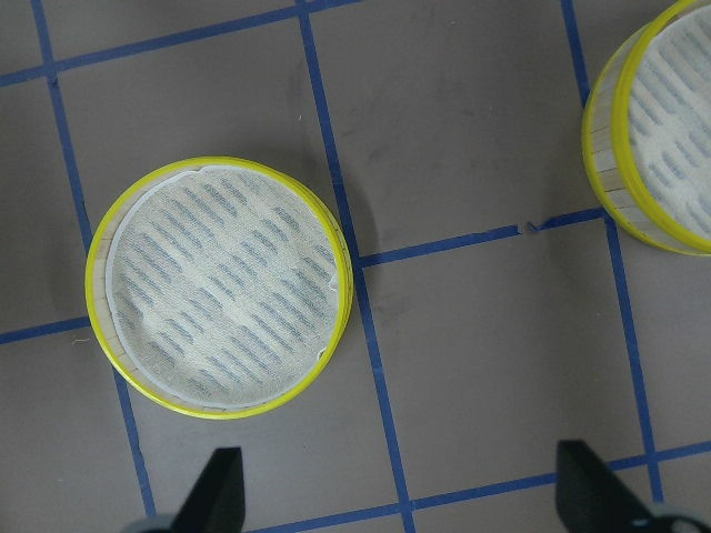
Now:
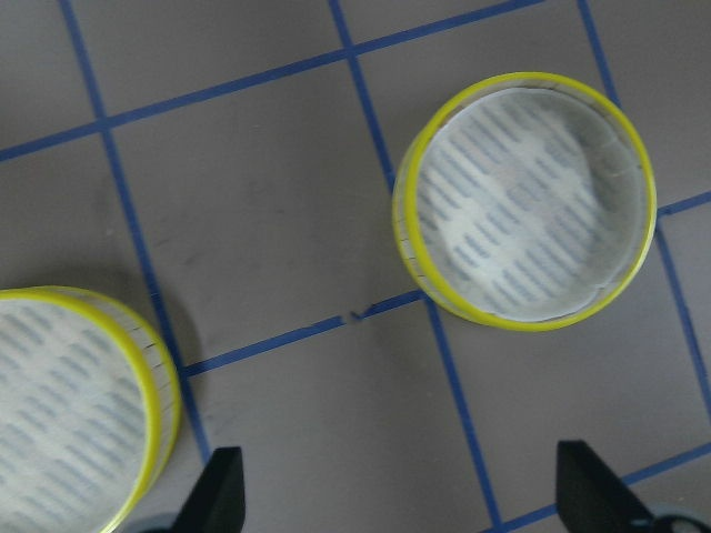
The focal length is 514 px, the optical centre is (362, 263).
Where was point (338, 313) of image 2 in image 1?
[515, 222]
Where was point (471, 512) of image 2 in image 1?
[625, 436]
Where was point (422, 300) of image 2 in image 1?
[602, 219]
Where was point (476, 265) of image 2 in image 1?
[670, 186]
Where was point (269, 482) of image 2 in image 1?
[428, 378]
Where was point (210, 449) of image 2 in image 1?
[377, 338]
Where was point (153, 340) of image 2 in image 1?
[337, 226]
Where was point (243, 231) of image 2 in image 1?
[430, 129]
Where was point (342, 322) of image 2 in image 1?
[518, 232]
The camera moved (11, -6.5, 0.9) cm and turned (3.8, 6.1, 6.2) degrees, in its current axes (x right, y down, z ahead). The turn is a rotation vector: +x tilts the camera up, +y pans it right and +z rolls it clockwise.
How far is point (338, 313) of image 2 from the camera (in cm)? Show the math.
Same point in image 1: (515, 222)
Lens distortion: small
Corrected for the turn = (515, 222) rotated by (-3.8, -6.1, -6.2) degrees = (453, 244)
Parallax in x = 453 - 338 = 115 px
Pixels from centre = 453 - 362 = 91 px
Depth = (focal length * move right - pixels from centre * move ahead) / parallax = (514 * 11 - 91 * 0.9) / 115 = (5654 - 81.9) / 115 = 5572.1 / 115 = 48.5 cm
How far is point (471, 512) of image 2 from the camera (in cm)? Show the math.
Same point in image 1: (625, 436)
Lens distortion: small
Corrected for the turn = (625, 436) rotated by (-3.8, -6.1, -6.2) degrees = (582, 439)
Parallax in x = 582 - 471 = 111 px
Pixels from centre = 582 - 362 = 220 px
Depth = (focal length * move right - pixels from centre * move ahead) / parallax = (514 * 11 - 220 * 0.9) / 111 = (5654 - 198) / 111 = 5456 / 111 = 49.2 cm
